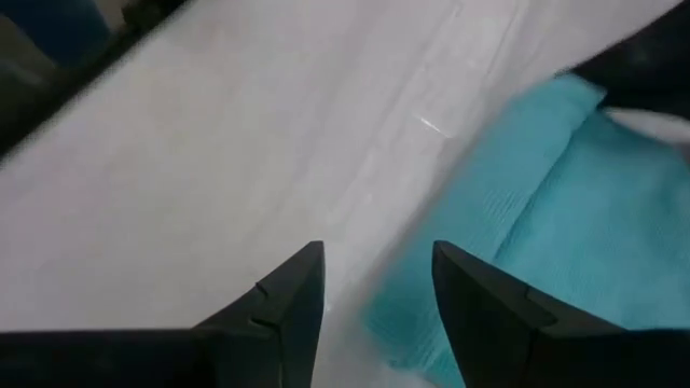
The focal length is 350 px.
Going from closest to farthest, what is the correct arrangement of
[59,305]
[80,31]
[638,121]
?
1. [59,305]
2. [80,31]
3. [638,121]

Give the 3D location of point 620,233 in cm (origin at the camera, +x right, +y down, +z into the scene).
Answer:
(15.9, 2.2, 20.0)

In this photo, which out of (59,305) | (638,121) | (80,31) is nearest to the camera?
(59,305)

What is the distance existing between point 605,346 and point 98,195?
17.2 centimetres

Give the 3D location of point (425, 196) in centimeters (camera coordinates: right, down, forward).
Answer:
(4.2, 0.1, 18.2)

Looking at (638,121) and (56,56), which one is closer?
(56,56)

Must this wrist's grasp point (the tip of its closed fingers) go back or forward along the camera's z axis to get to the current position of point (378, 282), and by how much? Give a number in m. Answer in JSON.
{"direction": "forward", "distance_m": 0.051}

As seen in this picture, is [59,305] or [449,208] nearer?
[59,305]

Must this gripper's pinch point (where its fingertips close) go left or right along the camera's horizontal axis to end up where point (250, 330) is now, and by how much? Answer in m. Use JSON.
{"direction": "left", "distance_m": 0.026}

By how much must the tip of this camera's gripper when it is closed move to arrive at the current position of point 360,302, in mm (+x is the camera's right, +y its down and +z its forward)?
(-4, 29, 46)

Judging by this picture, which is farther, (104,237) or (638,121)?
(638,121)

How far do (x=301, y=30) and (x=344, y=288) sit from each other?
14.5 centimetres

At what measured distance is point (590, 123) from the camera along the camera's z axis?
0.23 meters

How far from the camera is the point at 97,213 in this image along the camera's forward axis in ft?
0.47

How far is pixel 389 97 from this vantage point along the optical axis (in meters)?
0.20

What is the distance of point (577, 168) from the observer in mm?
210

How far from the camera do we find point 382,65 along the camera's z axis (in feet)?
0.68

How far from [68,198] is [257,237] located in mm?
78

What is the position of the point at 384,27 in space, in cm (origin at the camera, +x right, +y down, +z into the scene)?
(2.4, -10.5, 21.7)

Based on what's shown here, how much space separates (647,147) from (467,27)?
0.14 meters

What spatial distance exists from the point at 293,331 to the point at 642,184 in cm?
24.5

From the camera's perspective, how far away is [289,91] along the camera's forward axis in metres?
0.19

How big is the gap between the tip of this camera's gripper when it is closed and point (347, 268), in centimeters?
5.3

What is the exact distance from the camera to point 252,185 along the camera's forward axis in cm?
16.3

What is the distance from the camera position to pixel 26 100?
0.15 metres

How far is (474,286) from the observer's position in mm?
78

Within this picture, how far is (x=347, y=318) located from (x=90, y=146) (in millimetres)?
136
